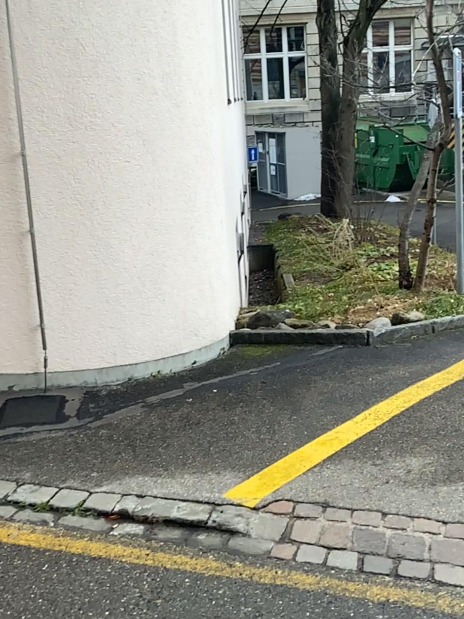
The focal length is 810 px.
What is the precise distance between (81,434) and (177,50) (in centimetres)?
225

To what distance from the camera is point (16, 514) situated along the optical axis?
3258 mm

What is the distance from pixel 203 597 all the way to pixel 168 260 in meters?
2.48

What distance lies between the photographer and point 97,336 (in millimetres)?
4603

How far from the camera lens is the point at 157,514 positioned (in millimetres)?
3204

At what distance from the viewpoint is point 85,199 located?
440 cm

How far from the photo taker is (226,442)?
12.5ft

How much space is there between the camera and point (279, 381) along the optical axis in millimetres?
4586

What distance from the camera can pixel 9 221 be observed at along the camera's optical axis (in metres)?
4.26

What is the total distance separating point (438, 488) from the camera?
3291 mm

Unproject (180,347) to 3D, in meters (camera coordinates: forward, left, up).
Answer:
(4.96, 0.31, -0.23)

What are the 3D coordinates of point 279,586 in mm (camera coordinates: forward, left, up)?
(2710, -157, -900)

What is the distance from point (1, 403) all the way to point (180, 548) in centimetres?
175

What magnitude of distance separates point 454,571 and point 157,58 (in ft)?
10.3

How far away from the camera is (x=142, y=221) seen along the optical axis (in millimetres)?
4632

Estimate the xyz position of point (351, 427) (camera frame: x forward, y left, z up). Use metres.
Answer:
(3.93, -0.58, -0.57)
